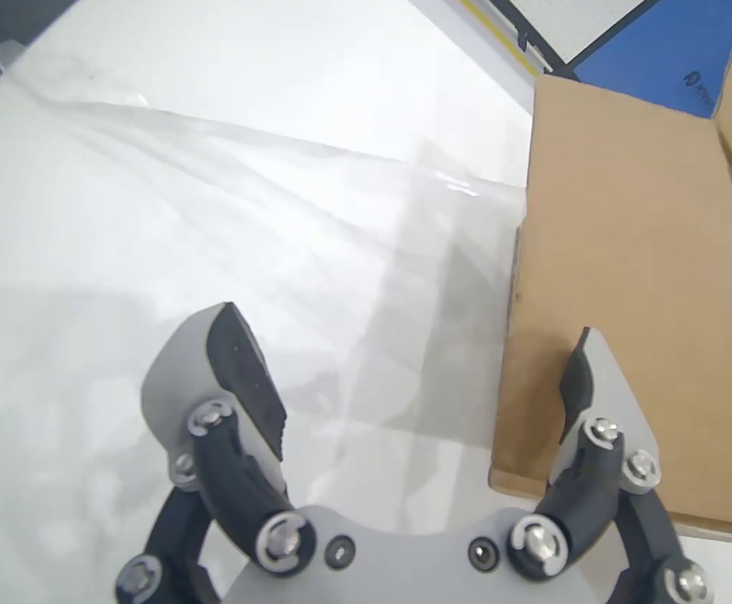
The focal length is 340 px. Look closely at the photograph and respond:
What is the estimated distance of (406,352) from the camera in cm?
21.8

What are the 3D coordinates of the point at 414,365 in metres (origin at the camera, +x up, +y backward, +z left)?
(-0.042, -0.219, -0.032)

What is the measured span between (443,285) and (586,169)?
0.117 m

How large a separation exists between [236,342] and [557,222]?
0.142 meters

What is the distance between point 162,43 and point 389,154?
0.147m

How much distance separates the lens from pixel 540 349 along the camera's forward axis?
12.2 centimetres

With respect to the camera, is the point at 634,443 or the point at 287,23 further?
the point at 287,23

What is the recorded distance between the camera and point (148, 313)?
0.158 m

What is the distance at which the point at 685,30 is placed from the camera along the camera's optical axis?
62.00 inches

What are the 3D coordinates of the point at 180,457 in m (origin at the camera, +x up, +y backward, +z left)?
(-0.036, -0.082, 0.043)

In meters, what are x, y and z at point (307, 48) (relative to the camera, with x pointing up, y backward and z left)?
(0.178, -0.245, 0.041)

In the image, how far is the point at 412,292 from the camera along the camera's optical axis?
9.20 inches

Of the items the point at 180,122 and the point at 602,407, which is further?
the point at 180,122

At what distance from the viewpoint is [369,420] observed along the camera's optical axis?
19.4 centimetres

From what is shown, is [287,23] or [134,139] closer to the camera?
[134,139]

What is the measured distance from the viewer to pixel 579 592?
0.046 meters

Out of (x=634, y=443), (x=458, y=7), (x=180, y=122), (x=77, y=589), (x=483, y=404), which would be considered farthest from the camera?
(x=458, y=7)

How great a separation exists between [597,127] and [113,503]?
0.294 metres

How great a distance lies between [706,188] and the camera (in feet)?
0.519

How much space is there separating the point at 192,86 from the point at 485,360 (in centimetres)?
25.3

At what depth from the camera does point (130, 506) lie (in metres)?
0.137

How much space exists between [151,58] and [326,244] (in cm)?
13.3

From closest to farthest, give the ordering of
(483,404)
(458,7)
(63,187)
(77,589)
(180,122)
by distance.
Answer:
(77,589) → (63,187) → (180,122) → (483,404) → (458,7)
